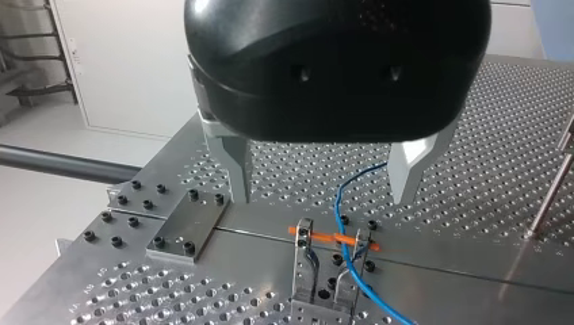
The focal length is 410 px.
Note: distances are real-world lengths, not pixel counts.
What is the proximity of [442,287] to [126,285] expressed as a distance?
0.921ft

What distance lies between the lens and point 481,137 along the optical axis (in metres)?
0.613

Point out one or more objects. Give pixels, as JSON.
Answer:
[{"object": "clip", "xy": [352, 260]}]

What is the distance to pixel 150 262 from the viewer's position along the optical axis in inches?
15.14

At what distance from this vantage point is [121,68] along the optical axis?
1.722 metres

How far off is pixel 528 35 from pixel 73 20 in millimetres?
1649

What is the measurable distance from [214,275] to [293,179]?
0.174 metres

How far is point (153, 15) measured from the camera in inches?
61.58

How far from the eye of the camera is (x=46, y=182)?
1.610m

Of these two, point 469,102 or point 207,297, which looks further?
point 469,102

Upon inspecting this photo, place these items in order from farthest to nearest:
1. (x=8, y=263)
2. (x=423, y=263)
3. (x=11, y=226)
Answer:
(x=11, y=226) → (x=8, y=263) → (x=423, y=263)

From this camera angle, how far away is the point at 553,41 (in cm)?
112.9

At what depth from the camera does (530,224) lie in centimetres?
45.1

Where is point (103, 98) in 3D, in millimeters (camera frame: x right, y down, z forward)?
(-831, -341, 1824)

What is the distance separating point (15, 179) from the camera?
5.316ft

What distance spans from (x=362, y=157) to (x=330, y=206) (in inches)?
4.64

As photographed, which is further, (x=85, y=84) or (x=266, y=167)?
(x=85, y=84)

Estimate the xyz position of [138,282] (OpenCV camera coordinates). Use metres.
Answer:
(-0.135, 0.095, 0.365)
